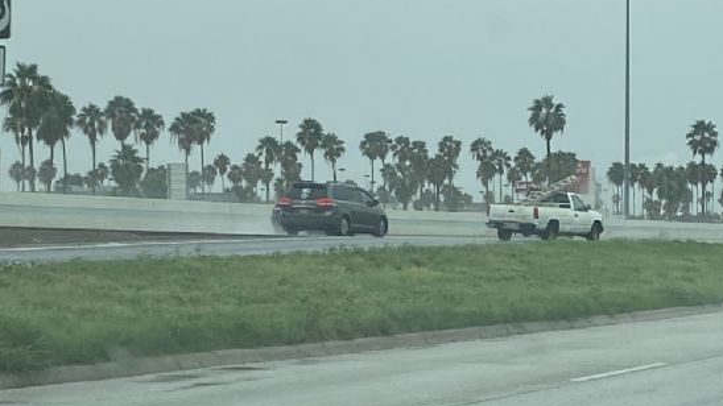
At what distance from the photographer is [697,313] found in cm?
2742

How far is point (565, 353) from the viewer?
59.9 feet

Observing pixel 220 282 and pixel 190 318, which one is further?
pixel 220 282

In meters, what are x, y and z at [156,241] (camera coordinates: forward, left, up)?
(38.04, 5.41, -1.03)

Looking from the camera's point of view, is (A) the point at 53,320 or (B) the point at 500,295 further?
(B) the point at 500,295

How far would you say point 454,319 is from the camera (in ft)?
70.9

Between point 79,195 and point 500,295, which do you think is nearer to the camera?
point 500,295

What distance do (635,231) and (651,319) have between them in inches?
1331

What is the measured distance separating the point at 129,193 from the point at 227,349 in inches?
1358

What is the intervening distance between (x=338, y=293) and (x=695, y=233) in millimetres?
40478

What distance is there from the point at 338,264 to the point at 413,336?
23.2 ft

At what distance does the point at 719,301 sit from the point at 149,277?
1371 cm

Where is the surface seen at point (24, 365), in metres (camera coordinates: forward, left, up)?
(14.81, 3.44, -1.67)

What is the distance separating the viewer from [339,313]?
66.6 ft

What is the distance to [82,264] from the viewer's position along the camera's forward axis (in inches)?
900

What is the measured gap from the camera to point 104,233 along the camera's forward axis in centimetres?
4265

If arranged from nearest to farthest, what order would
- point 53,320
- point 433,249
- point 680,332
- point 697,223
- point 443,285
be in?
point 53,320
point 680,332
point 443,285
point 433,249
point 697,223

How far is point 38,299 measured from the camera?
1849 cm

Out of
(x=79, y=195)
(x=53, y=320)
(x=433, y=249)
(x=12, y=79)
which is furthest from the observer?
(x=12, y=79)

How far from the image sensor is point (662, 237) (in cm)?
5111

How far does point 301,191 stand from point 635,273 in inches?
502

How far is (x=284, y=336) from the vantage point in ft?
60.5

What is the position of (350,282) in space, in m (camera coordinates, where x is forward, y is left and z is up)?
(24.44, 0.19, -1.37)
